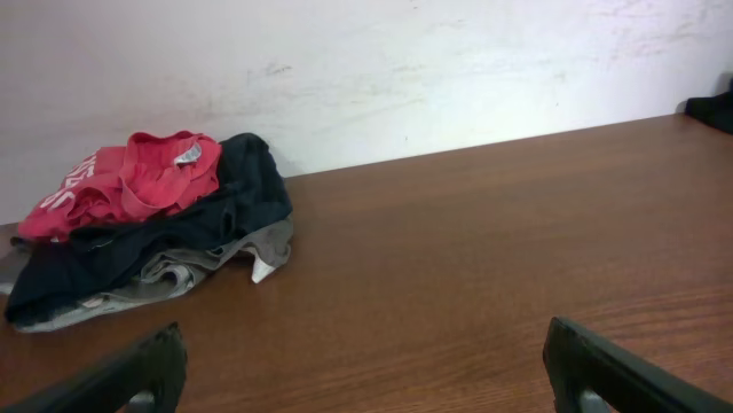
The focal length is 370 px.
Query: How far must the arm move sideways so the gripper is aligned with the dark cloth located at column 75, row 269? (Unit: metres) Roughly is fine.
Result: It comes to 0.29 metres to the left.
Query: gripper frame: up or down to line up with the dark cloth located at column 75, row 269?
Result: Shift down.
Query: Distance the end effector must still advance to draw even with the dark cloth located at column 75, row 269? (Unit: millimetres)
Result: About 230 millimetres, forward only.
